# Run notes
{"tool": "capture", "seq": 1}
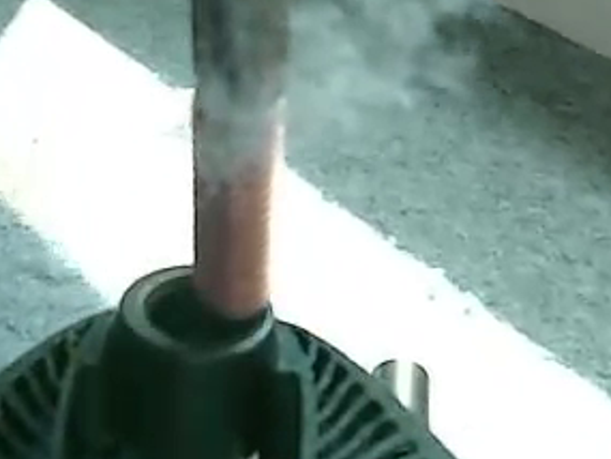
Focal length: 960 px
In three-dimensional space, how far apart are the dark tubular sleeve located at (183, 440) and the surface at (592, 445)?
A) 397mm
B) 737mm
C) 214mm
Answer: C
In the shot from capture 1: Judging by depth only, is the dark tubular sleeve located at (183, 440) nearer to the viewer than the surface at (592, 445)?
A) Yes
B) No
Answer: A
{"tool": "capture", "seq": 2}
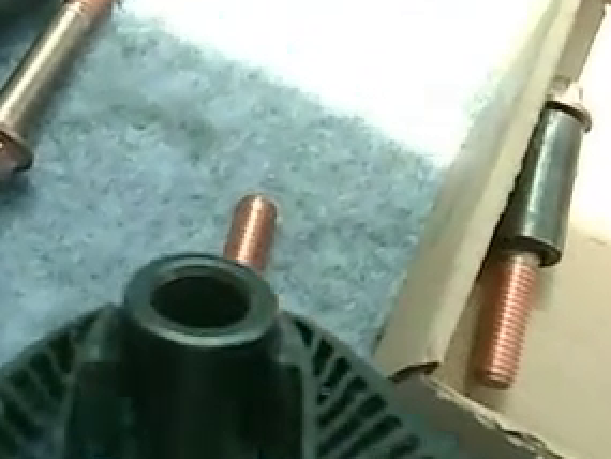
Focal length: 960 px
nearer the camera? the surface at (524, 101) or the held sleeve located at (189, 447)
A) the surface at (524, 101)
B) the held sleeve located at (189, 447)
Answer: B
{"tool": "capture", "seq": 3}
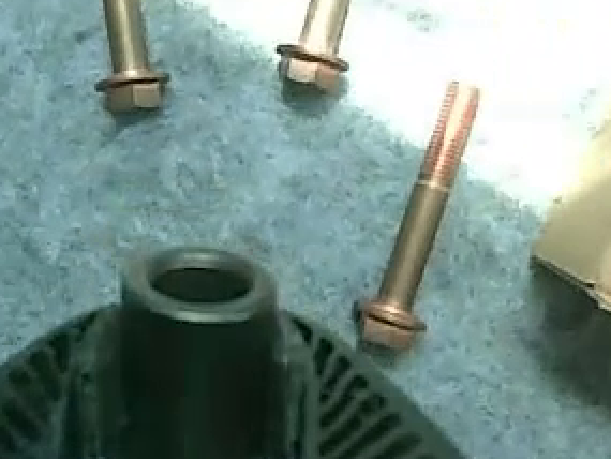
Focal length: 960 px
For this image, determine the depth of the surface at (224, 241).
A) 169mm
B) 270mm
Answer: B
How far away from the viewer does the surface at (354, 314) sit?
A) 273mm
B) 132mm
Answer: A
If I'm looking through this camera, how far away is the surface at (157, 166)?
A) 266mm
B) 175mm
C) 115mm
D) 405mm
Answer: A
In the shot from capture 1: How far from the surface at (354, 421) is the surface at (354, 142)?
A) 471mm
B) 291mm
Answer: B
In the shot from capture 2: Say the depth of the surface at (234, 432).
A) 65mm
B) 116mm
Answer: B
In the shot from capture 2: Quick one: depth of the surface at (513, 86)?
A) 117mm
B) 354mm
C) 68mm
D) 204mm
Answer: D
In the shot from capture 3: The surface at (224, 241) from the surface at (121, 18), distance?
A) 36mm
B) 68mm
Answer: B
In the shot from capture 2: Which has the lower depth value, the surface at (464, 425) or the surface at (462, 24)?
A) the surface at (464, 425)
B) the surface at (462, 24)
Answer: A
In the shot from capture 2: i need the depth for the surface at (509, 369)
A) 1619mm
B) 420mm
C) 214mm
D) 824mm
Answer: C
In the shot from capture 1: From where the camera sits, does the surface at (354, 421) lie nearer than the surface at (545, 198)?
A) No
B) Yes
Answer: B
